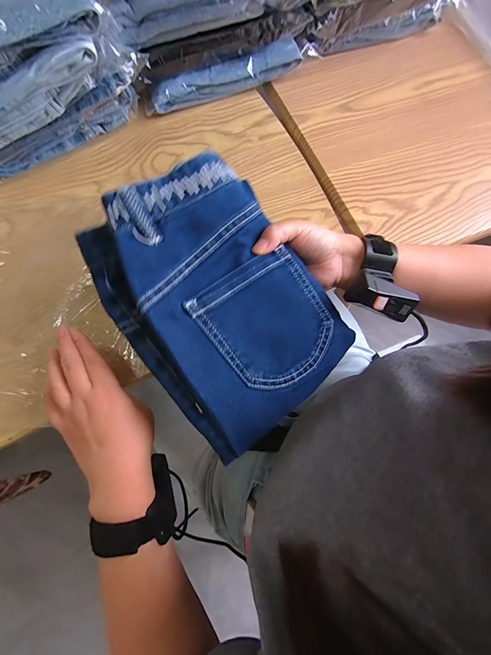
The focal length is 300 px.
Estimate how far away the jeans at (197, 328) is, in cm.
28.1
